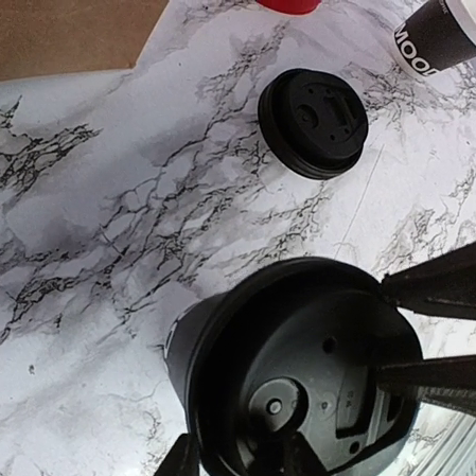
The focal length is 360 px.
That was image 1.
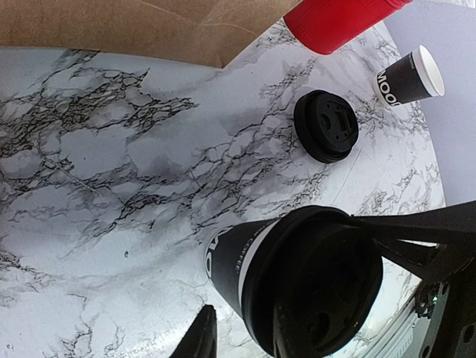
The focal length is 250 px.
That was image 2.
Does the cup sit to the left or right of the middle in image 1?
right
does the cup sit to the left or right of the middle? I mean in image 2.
right
